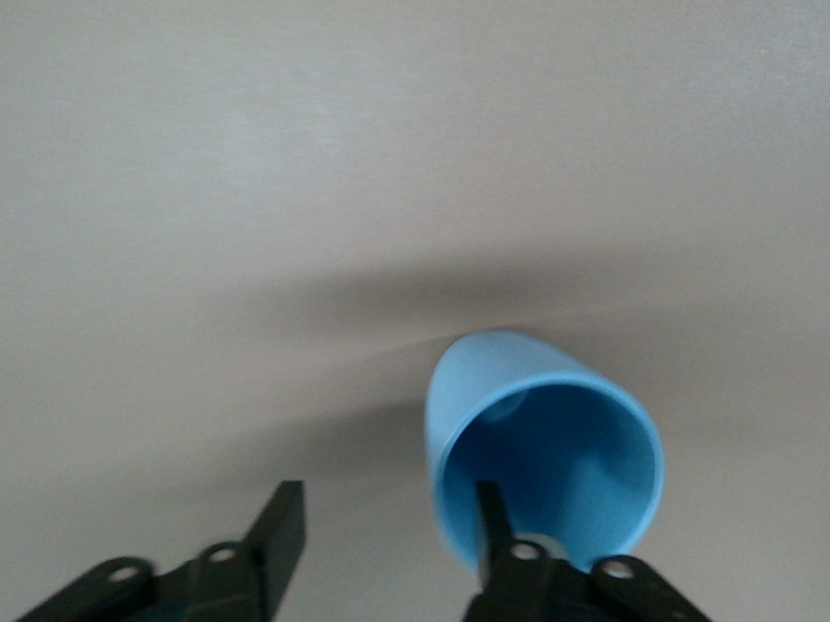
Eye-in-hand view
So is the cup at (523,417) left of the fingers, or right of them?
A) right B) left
A

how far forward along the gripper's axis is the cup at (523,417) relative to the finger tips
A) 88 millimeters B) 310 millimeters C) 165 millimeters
A

